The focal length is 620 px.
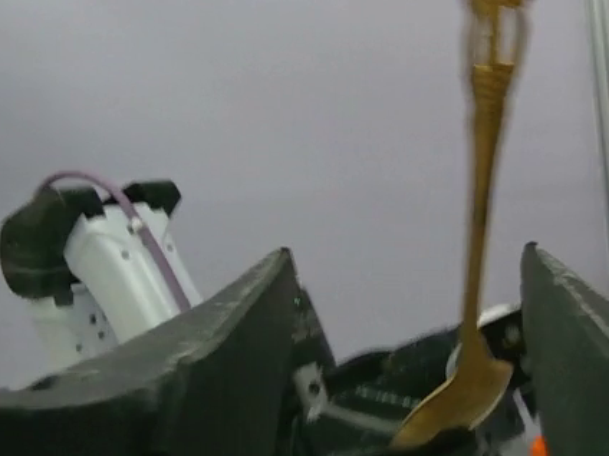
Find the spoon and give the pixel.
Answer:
(481, 205)

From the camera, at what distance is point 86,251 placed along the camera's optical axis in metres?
0.466

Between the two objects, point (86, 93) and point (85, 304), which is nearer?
point (85, 304)

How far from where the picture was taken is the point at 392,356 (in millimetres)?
287

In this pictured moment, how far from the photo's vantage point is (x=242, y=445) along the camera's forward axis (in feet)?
0.346

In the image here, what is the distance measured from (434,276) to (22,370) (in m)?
0.554

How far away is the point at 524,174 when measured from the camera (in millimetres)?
948

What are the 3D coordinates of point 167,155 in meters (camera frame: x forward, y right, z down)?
(0.857, -0.175, -0.097)

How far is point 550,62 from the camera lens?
940mm

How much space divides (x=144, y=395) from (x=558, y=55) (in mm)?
1015

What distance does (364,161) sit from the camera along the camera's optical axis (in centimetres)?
90.2

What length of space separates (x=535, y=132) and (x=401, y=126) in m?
0.228

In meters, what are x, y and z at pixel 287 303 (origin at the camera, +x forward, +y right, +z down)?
(0.135, -0.003, 0.016)

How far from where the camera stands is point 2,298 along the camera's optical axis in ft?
2.735

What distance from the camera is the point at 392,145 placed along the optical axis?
35.73 inches

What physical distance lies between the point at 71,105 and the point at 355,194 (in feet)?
1.265

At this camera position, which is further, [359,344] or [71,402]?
[359,344]

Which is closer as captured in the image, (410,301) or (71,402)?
(71,402)
